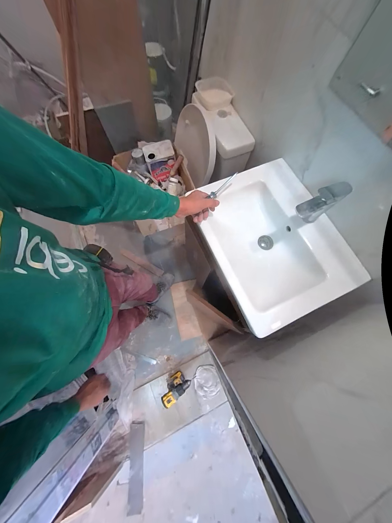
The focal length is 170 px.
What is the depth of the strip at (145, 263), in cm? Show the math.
Opposite edges: (121, 250), (162, 275)
Actual size ≈ 39.1 cm
Apparent size = √((162 - 121)² + (275 - 250)²) = 48 px
Depth = focal length · actual size / apparent size = 170 · 39.1 / 48 = 138.5 cm
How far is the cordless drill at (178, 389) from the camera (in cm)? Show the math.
Opposite edges: (184, 375), (162, 404)
Actual size ≈ 22.1 cm
Apparent size = √((184 - 162)² + (404 - 375)²) = 36 px
Depth = focal length · actual size / apparent size = 170 · 22.1 / 36 = 104.4 cm
